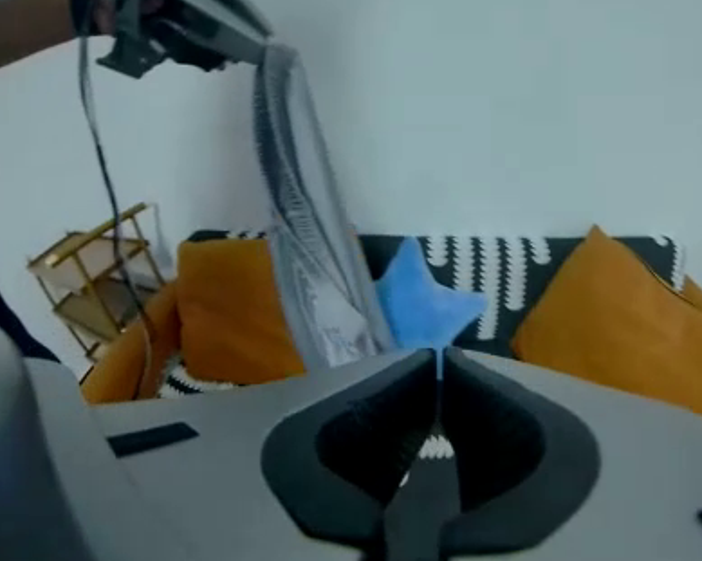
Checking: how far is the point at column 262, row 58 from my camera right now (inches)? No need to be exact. About 8 in.
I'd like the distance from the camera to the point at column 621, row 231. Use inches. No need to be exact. About 20 in.
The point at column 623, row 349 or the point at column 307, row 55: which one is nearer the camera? The point at column 623, row 349.
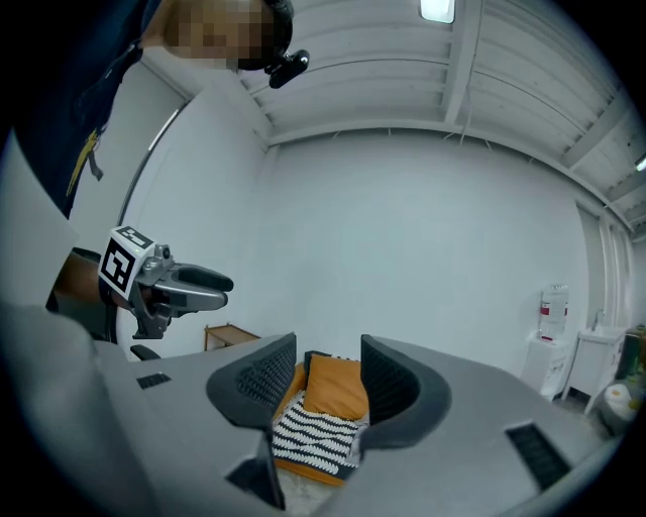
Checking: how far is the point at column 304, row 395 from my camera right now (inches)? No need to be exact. About 33 in.
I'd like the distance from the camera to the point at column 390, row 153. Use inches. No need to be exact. About 51 in.
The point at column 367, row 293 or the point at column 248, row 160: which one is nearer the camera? The point at column 367, row 293.
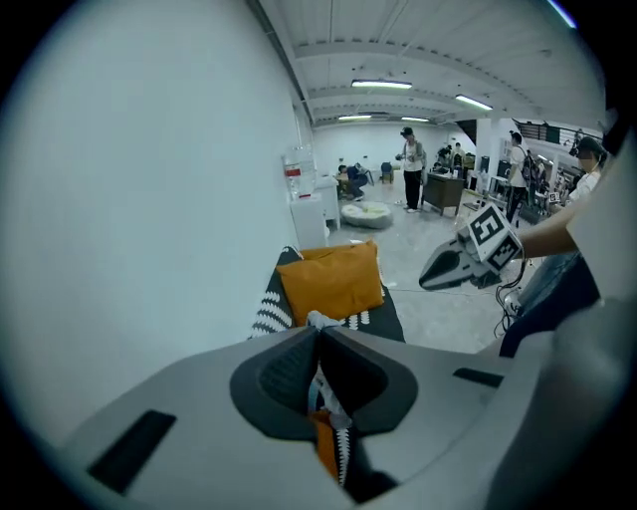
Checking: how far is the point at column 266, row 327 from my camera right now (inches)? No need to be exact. About 24 in.
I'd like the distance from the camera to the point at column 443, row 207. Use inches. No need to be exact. About 106 in.
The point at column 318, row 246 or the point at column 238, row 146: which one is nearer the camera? The point at column 238, row 146.
